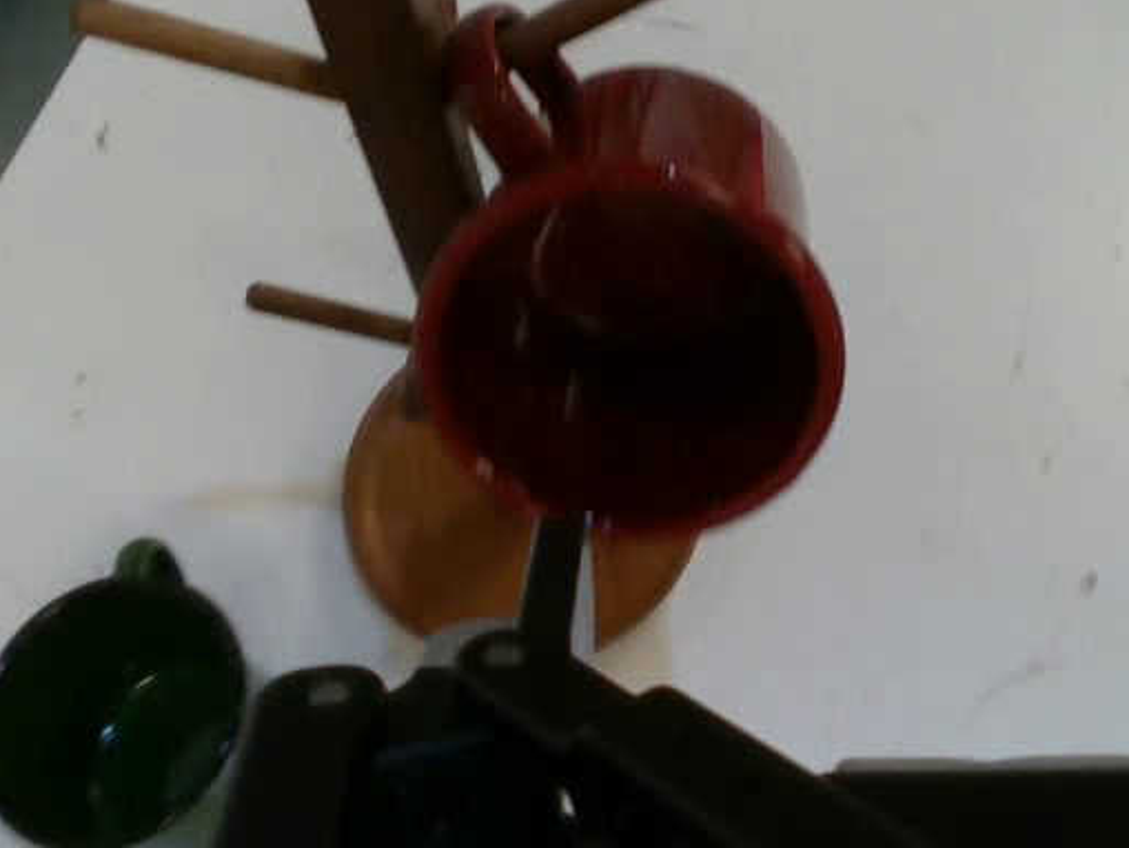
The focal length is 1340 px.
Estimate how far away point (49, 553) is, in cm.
56.2
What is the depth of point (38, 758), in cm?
47.3
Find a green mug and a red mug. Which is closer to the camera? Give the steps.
Green mug: pixel (116, 693), depth ≈ 51.5 cm
Red mug: pixel (628, 331), depth ≈ 39.2 cm
Compare the depths: 39.2 < 51.5
Closer to the camera: red mug
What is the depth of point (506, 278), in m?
0.364
